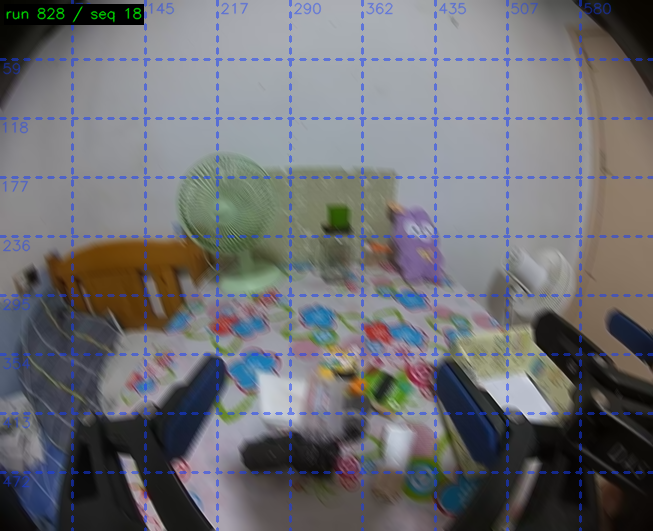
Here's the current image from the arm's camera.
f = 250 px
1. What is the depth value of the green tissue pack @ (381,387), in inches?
12 inches
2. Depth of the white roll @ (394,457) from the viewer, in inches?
8 inches
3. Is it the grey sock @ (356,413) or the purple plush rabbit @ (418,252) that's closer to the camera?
the grey sock
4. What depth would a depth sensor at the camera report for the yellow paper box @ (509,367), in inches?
12 inches
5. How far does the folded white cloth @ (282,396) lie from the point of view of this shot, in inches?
10 inches
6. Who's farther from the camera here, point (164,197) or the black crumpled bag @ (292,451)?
point (164,197)
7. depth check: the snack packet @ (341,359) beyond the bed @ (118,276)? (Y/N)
N
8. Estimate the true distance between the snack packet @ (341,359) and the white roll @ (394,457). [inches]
7 inches
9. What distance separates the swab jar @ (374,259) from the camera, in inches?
27 inches
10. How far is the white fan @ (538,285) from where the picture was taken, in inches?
25 inches
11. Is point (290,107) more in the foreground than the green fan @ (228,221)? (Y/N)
N
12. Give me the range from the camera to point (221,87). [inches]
20 inches
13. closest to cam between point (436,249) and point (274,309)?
point (274,309)
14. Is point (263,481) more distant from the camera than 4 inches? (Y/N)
Y
